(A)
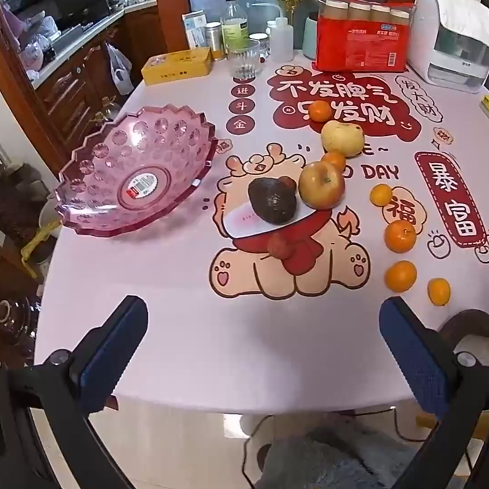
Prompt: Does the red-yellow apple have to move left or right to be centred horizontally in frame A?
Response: left

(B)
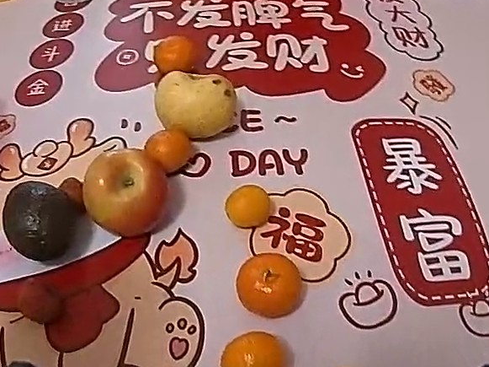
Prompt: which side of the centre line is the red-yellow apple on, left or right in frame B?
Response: left

